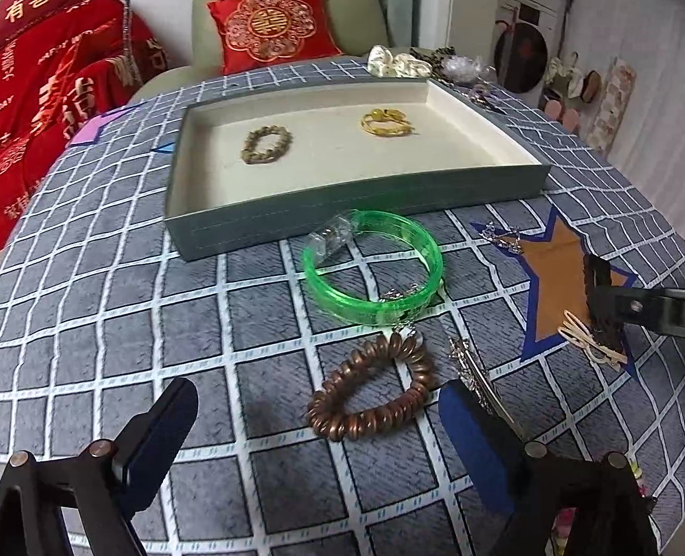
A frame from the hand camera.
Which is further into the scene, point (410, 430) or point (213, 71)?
point (213, 71)
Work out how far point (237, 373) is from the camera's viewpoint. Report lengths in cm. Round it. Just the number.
14
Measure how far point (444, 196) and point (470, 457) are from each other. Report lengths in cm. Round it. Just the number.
17
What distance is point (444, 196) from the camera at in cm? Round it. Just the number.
21
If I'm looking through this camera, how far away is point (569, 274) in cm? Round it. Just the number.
19
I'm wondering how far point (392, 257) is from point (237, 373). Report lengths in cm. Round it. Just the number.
11
